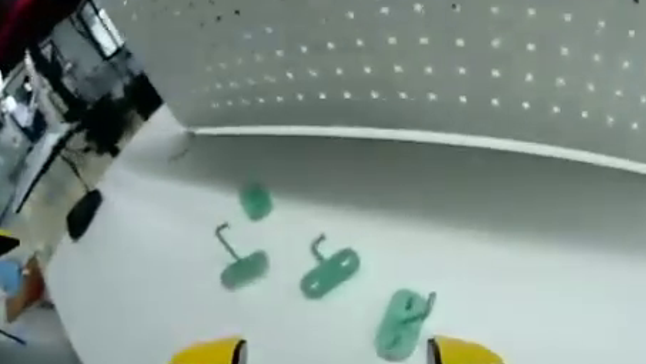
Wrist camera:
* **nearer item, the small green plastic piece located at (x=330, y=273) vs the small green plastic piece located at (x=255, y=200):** The small green plastic piece located at (x=330, y=273)
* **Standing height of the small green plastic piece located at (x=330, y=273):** 17 mm
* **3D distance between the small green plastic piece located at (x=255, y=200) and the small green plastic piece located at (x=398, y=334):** 176 mm
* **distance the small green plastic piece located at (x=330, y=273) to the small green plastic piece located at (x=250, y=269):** 73 mm
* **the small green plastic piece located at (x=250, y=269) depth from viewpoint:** 232 mm
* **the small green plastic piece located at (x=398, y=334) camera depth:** 171 mm
